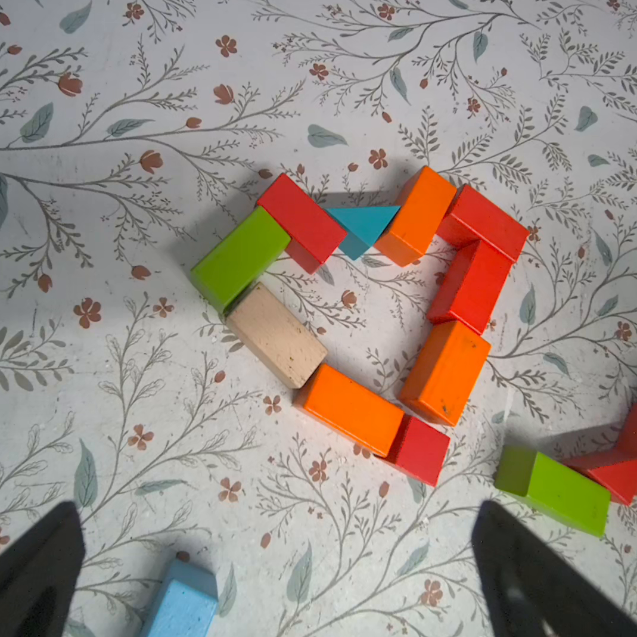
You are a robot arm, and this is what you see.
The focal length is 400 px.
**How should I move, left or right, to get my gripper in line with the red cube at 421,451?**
Horizontally, the red cube at 421,451 is offset from the gripper to the right.

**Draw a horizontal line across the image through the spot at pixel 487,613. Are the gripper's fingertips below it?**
No.

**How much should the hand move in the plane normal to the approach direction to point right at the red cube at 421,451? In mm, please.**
The sideways and vertical offset from the gripper's axis to the red cube at 421,451 is 89 mm right and 103 mm down.

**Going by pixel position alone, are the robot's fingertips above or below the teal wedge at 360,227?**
The robot's fingertips appear below the teal wedge at 360,227 in the image.

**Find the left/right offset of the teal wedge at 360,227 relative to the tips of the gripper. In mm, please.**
The sideways correction needed to align the end effector with the teal wedge at 360,227 is 57 mm right.

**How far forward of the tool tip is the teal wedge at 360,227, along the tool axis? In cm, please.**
The remaining forward travel before the fingers are even with the teal wedge at 360,227 is 19.8 cm.

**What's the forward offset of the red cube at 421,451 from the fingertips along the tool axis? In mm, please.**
Projected onto the approach axis, the distance from the fingertips to the red cube at 421,451 comes to 116 mm.

